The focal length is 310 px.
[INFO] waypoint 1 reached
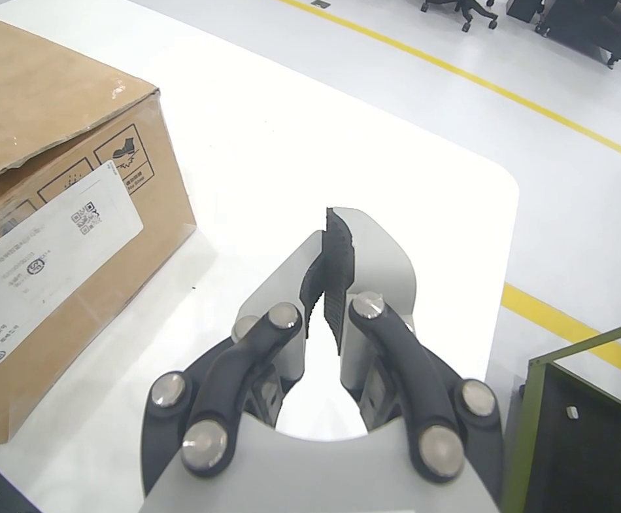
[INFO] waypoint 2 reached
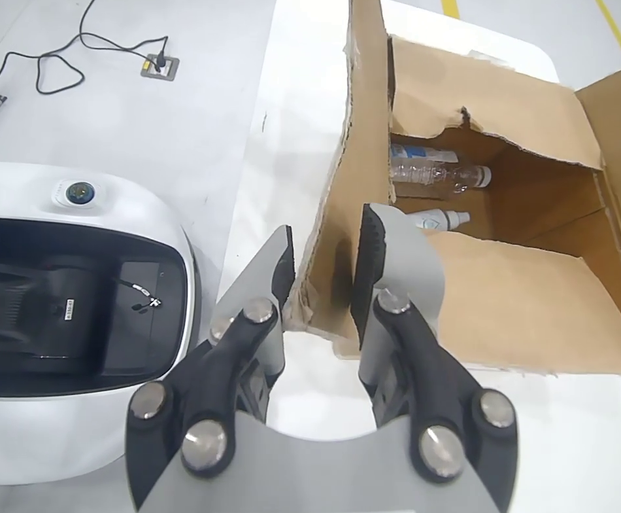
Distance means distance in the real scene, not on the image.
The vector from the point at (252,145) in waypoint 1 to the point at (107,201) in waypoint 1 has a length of 24.3 cm.
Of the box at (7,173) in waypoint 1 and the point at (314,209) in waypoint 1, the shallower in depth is the box at (7,173) in waypoint 1.
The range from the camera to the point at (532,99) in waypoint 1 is 181.2 cm.
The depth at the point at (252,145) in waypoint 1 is 42.8 cm.
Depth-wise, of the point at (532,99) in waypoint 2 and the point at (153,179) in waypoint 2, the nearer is the point at (532,99) in waypoint 2.
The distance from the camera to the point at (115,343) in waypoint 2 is 66.6 cm.
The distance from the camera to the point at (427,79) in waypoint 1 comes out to 174.4 cm.
